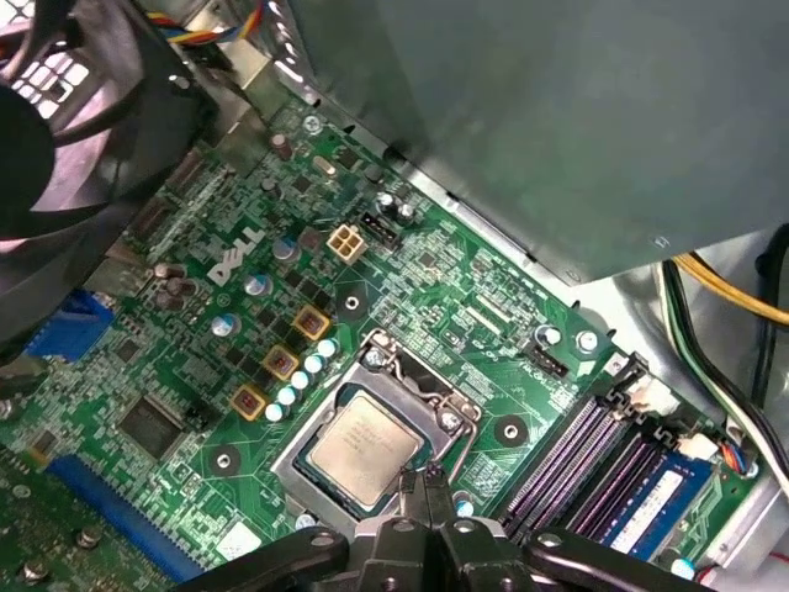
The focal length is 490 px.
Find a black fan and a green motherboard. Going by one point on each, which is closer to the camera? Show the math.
Black fan: at (80, 169), depth ≈ 12.9 cm
Green motherboard: at (428, 283), depth ≈ 18.5 cm
Compare the depths: 12.9 < 18.5
Closer: black fan
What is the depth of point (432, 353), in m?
0.18
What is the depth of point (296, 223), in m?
0.19
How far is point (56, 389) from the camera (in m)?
0.18
